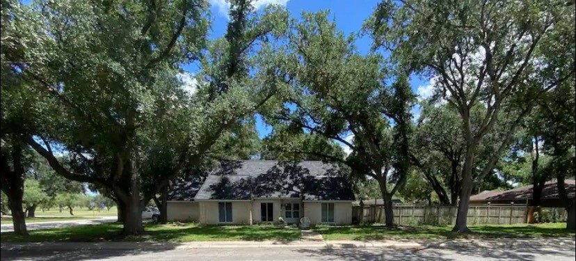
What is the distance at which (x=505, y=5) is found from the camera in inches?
479

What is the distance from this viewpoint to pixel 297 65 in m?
19.9

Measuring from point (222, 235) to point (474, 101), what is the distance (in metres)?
14.0

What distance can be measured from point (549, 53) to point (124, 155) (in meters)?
14.9

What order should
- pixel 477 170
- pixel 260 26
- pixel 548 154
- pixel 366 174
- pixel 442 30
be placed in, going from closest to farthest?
pixel 442 30, pixel 548 154, pixel 260 26, pixel 366 174, pixel 477 170

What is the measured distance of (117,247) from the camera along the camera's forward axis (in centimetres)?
1481

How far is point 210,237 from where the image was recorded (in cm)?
1692

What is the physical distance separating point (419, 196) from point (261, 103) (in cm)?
3995

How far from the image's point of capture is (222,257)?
11.8 metres

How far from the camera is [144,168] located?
22.9 m

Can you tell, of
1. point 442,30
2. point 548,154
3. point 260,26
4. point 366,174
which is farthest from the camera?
point 366,174

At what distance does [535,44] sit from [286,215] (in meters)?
19.2

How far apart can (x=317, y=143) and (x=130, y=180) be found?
42.4ft

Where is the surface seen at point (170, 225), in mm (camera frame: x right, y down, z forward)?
(-8615, 6953, 27438)

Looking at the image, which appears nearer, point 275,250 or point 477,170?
point 275,250

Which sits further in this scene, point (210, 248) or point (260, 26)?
point (260, 26)

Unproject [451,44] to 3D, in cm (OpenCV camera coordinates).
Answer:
(638, -336, 1453)

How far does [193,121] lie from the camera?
547 inches

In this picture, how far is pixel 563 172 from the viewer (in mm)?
13023

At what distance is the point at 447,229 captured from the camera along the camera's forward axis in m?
21.4

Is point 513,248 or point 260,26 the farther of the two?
point 260,26

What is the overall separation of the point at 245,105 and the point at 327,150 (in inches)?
457

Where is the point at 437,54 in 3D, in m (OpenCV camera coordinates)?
(6.36, -3.23, 15.91)
